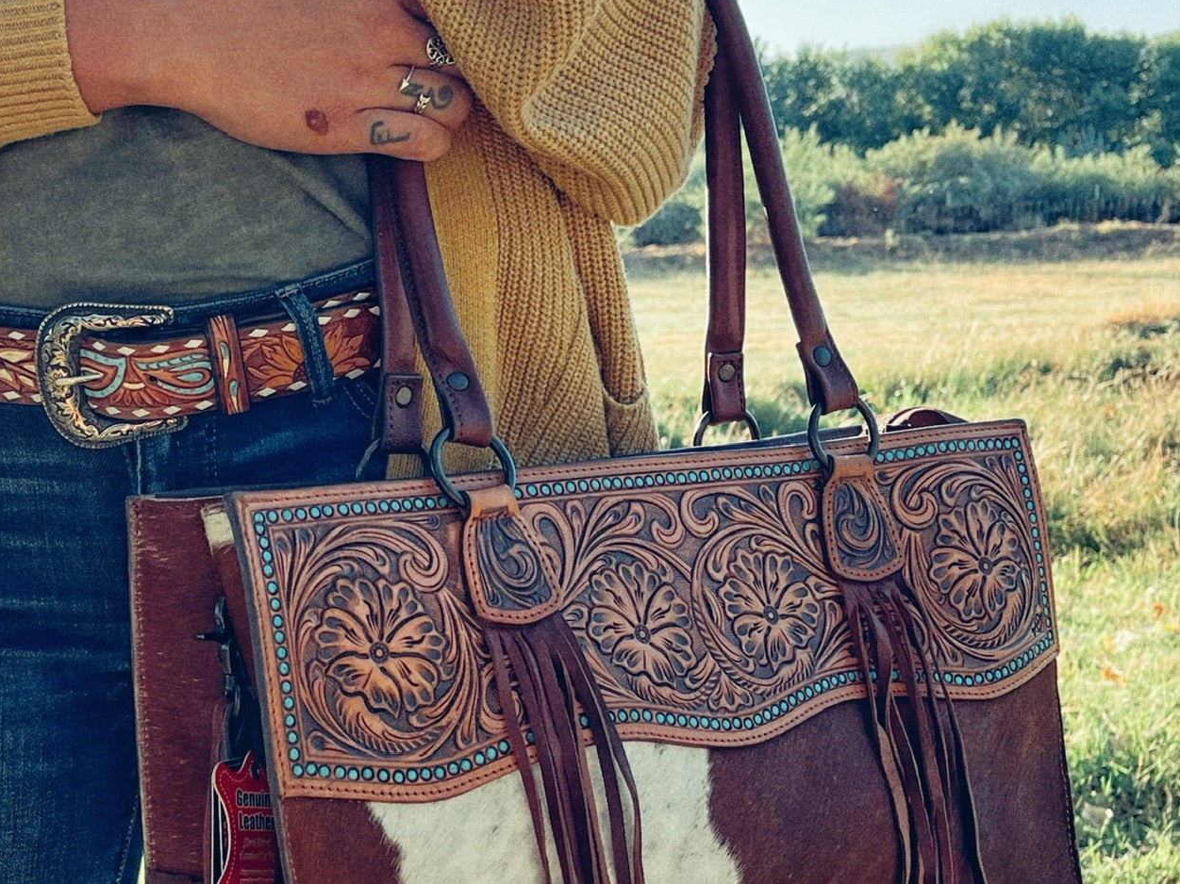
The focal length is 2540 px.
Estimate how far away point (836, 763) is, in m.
1.12
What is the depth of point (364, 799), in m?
1.00
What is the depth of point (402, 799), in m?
1.01
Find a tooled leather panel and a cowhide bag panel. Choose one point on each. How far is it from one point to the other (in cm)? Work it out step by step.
Tooled leather panel: at (634, 596), depth ≈ 107.1 cm
Cowhide bag panel: at (704, 786), depth ≈ 107.7 cm
Gap across the image ≈ 8.6 cm
Depth gap = 107.7 − 107.1 = 0.6 cm
Distance = √(gap across the image² + depth gap²) = √(8.6² + 0.6²) = 8.6 cm
